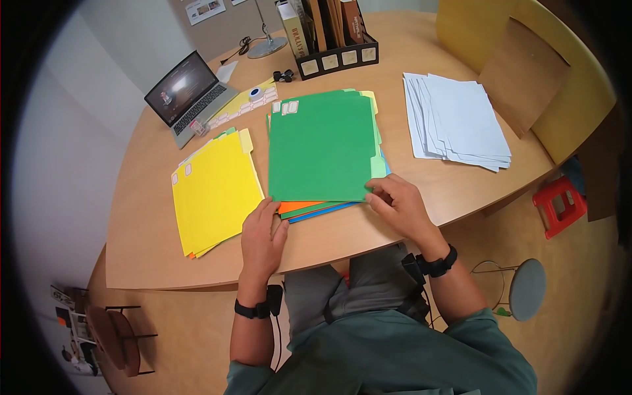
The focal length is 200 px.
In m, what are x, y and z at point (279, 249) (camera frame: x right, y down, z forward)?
(-0.081, 0.095, 0.377)

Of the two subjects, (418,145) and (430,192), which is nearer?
(430,192)

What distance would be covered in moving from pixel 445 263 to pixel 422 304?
21.6 cm

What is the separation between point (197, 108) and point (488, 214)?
1.621 meters

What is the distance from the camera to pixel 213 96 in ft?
2.194

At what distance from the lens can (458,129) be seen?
408 mm

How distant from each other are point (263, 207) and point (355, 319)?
0.314m

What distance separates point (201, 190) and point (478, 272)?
138.5 centimetres

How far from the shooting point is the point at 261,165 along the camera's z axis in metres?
0.486

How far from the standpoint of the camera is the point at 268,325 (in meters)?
0.360

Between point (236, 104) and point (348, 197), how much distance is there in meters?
0.527

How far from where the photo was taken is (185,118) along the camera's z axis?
0.661 meters

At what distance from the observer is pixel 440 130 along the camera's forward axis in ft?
1.369

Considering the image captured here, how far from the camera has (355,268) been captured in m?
0.613

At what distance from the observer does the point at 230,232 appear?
0.418 meters

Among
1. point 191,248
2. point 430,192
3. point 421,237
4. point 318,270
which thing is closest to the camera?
point 421,237

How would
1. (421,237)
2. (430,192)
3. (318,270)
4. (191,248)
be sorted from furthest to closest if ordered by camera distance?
1. (318,270)
2. (191,248)
3. (430,192)
4. (421,237)

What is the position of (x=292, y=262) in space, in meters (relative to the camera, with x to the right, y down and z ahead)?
(-0.059, 0.125, 0.389)

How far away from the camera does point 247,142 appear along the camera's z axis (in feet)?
1.671

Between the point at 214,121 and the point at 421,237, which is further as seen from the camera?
the point at 214,121

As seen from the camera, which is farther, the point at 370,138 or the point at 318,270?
the point at 318,270

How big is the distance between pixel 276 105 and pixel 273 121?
0.216 feet

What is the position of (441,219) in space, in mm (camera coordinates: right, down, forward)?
(243, 40, 357)
